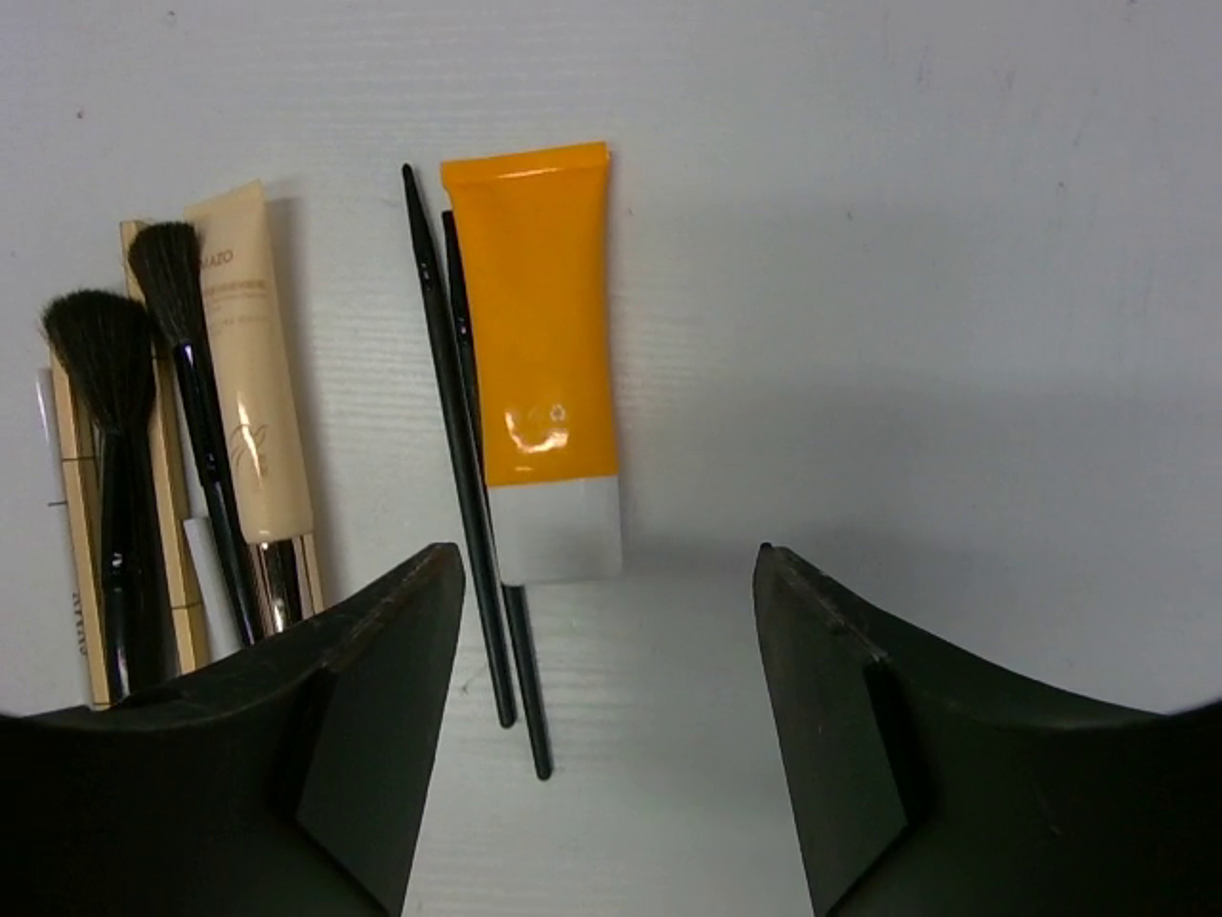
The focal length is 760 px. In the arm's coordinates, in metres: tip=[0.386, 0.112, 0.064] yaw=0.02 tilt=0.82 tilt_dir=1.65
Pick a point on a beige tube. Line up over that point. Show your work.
Beige tube: pixel (231, 220)
Going straight down, the gripper lands at: (619, 529)
Error right in the picture ≈ -0.106 m
Error up in the picture ≈ 0.083 m
Picture right, in the arm's axes = (cos(yaw), sin(yaw)) = (cos(0.02), sin(0.02)) = (1.000, 0.020)
Picture up, in the arm's axes = (-sin(yaw), cos(yaw)) = (-0.020, 1.000)
Move = error right × picture right + error up × picture up = -0.106 × (1.000, 0.020) + 0.083 × (-0.020, 1.000) = (-0.108, 0.081) m
Target = tip + move = (0.386, 0.112) + (-0.108, 0.081) = (0.278, 0.193) m
Length of the move = √((-0.108)² + 0.081²) = 0.135 m
Already lined up (within 0.02 m)? 0.135 ≥ 0.02, so no
